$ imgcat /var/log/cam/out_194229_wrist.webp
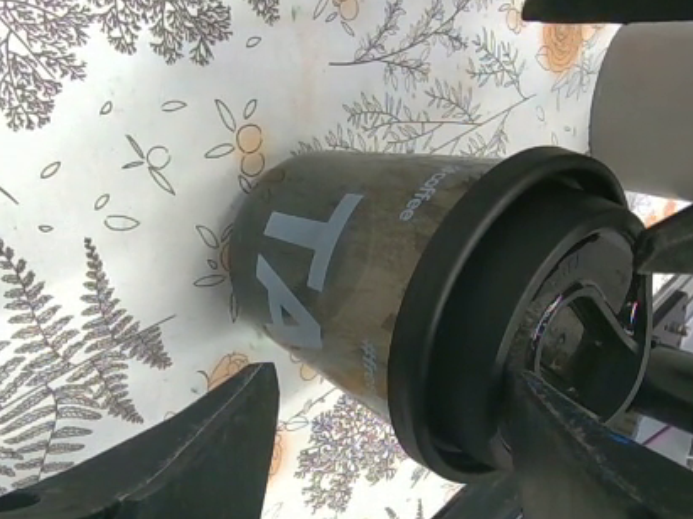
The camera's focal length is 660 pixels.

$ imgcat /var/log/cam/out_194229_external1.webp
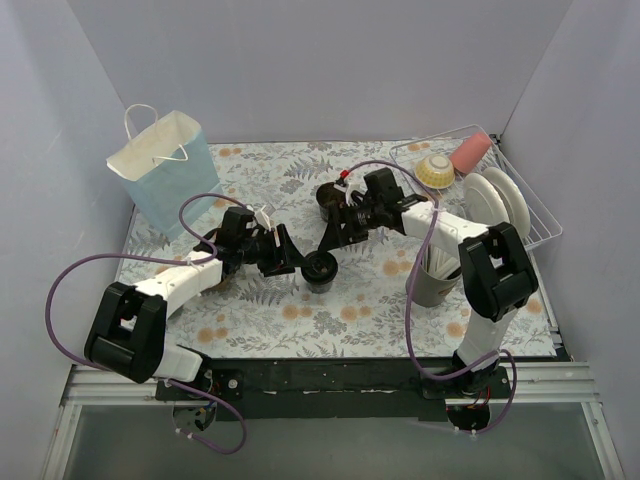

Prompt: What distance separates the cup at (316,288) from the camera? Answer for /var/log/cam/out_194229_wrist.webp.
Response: 17.3 centimetres

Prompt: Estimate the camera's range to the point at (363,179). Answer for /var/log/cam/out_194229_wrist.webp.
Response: 18.0 centimetres

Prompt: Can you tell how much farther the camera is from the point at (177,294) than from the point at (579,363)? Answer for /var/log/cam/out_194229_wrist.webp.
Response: 3.7 centimetres

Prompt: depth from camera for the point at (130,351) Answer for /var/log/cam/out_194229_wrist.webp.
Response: 19.9 centimetres

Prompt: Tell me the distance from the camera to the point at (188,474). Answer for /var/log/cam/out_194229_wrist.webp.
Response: 8.9 centimetres

